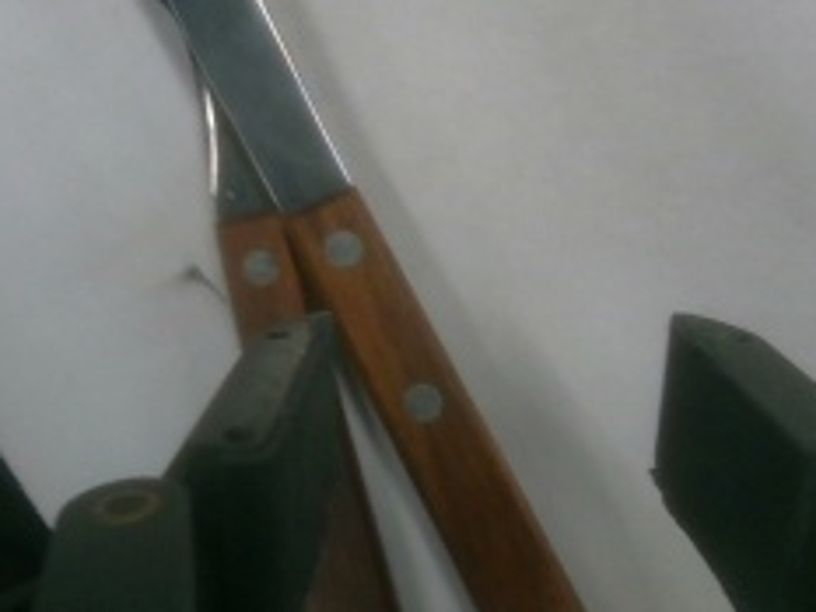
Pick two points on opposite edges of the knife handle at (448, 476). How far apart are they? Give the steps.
Actual span ≈ 1.3 cm
Opposite edges: (421, 491), (495, 452)
Span in pixels = √((495 - 421)² + (491 - 452)²) = 84 px
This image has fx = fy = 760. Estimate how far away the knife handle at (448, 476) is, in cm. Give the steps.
Depth = focal length × actual span / span in pixels = 760 × 1.3 / 84 = 11.8 cm
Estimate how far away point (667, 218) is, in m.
0.142
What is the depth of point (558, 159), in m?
0.143
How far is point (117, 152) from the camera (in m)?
0.140
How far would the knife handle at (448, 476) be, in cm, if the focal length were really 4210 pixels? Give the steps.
Depth = focal length × actual span / span in pixels = 4210 × 1.3 / 84 = 65.2 cm
